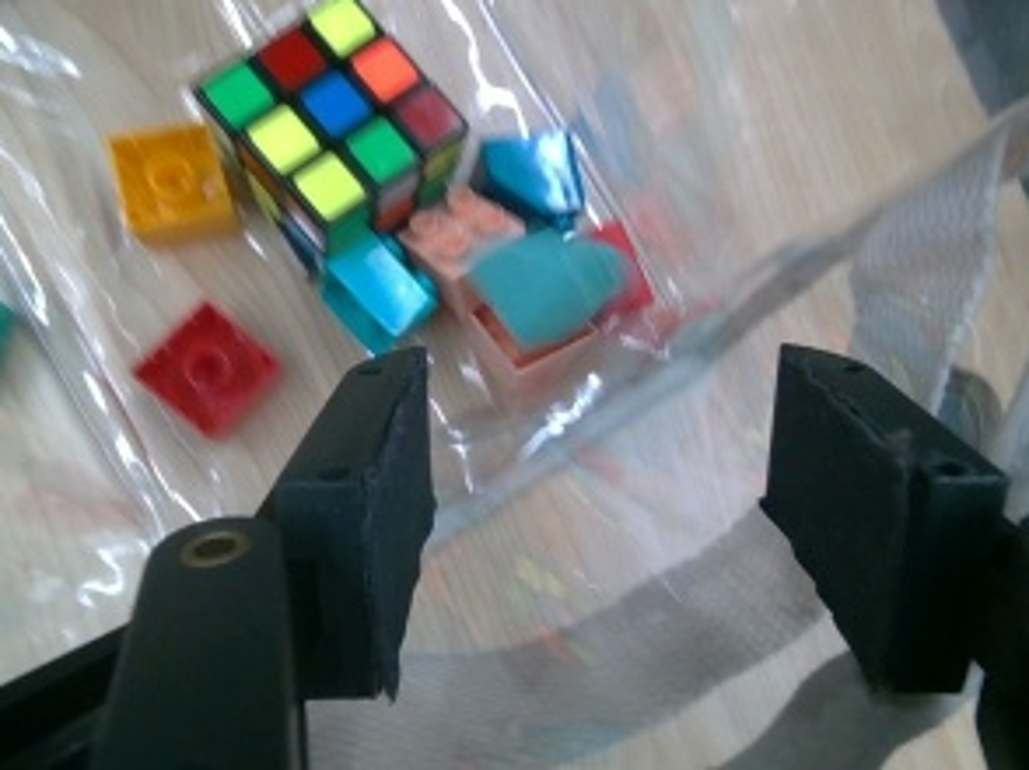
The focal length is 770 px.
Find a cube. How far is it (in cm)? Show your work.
Position in the image: (330, 99)
Opposite edges: (276, 35), (400, 221)
Size in pixels = √((400 - 276)² + (221 - 35)²) = 224 px
Physical size ≈ 6.3 cm
Distance from the camera = focal length × physical size / size in pixels = 770 × 6.3 / 224 = 21.7 cm
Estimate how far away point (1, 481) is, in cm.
23.2
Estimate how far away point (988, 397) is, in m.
0.322
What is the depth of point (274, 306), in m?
0.260
